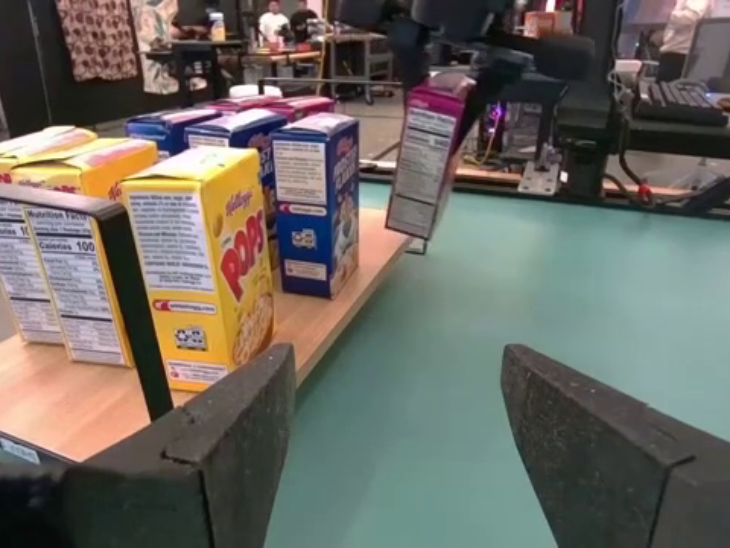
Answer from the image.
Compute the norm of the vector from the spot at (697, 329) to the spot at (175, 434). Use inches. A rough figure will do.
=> 18 inches.
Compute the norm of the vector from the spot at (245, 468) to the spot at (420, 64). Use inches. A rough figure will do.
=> 14 inches.
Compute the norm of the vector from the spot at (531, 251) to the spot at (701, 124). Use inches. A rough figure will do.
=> 27 inches.
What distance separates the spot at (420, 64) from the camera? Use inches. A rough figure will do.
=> 15 inches.
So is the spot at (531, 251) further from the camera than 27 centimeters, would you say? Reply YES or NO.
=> YES.
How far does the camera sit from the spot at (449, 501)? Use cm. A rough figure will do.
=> 27 centimeters.
